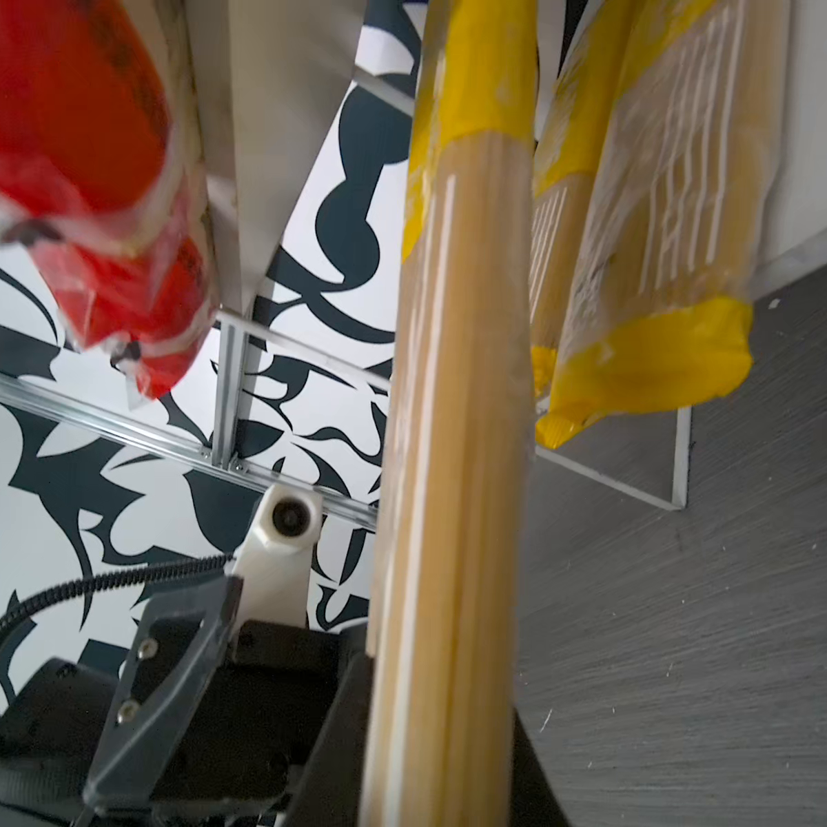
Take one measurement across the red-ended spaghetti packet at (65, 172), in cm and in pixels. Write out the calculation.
Real size ≈ 4.7 cm
Edge pixels: (3, 239), (158, 76)
Size in the image = √((158 - 3)² + (239 - 76)²) = 225 px
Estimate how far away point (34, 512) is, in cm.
73.7
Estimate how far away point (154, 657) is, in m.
0.177
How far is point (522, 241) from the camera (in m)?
0.072
